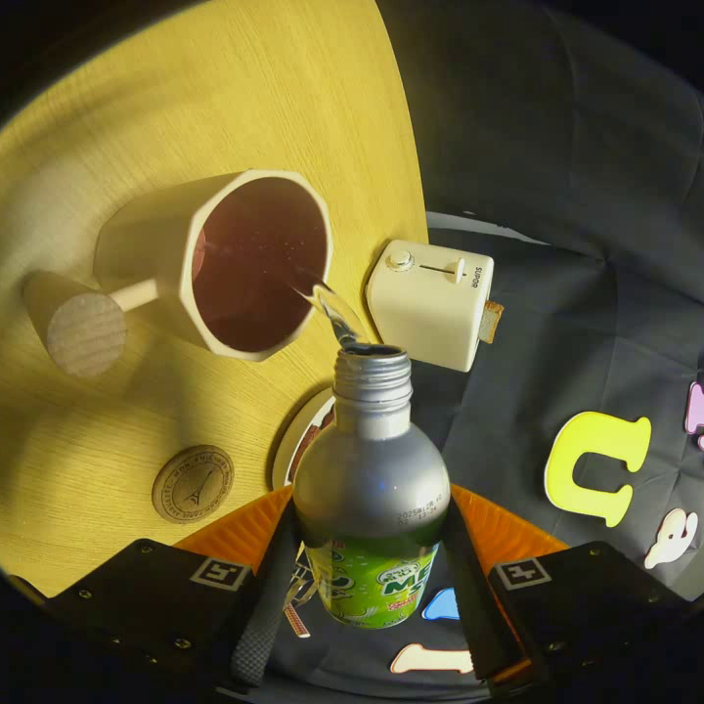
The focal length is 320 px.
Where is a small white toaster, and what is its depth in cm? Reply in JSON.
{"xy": [430, 303], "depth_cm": 40.1}
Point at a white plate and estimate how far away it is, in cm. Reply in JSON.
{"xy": [296, 433], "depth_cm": 33.0}
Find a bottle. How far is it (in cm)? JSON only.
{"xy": [371, 489], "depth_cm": 9.8}
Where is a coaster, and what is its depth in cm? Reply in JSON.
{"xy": [193, 484], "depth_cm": 22.6}
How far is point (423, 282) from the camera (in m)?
0.400
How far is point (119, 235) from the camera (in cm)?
9.5
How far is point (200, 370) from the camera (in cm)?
21.9
